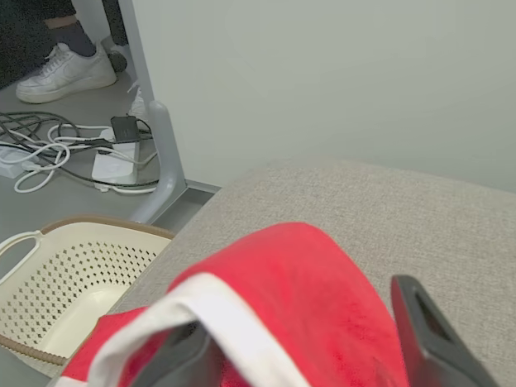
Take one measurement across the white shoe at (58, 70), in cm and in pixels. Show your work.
True span: about 26.6 cm
Endpoints: (20, 82), (108, 57)
Apparent span = sqrt((108 - 20)^2 + (82 - 57)^2) = 91 px
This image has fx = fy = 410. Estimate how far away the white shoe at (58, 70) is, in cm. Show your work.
Depth = focal length * true span / apparent span = 410 * 26.6 / 91 = 119.8 cm
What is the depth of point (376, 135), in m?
0.640
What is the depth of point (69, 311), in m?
0.644
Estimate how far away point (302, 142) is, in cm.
69.3
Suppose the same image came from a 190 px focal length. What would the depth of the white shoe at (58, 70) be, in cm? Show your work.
Depth = focal length * true span / apparent span = 190 * 26.6 / 91 = 55.5 cm
